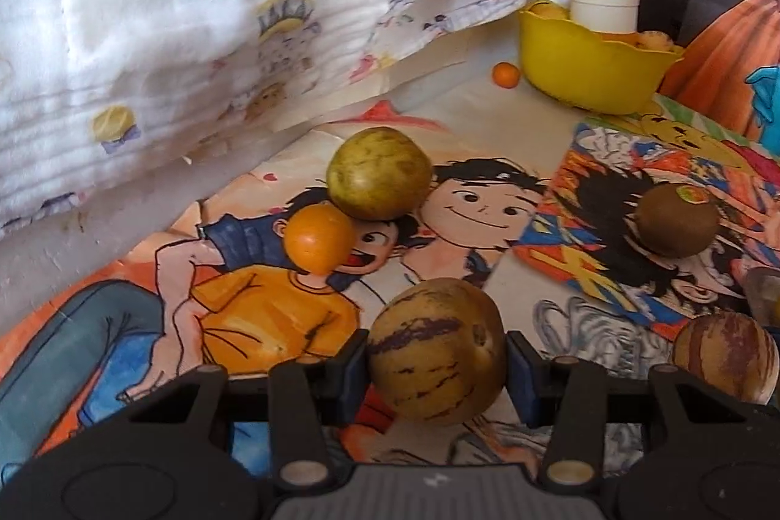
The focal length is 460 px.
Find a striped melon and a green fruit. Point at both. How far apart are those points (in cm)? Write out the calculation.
Striped melon: pixel (436, 350), depth ≈ 12.3 cm
Green fruit: pixel (380, 171), depth ≈ 23.2 cm
Offset in the image plane ≈ 7.0 cm
Depth offset = 23.2 − 12.3 = 10.9 cm
Straight-line distance = √(offset in the image plane² + depth offset²) = √(7.0² + 10.9²) = 13.0 cm
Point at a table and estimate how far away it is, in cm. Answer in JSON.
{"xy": [476, 93], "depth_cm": 48.1}
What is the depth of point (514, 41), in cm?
54.7
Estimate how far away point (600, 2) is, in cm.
42.7
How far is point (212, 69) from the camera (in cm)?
13.9
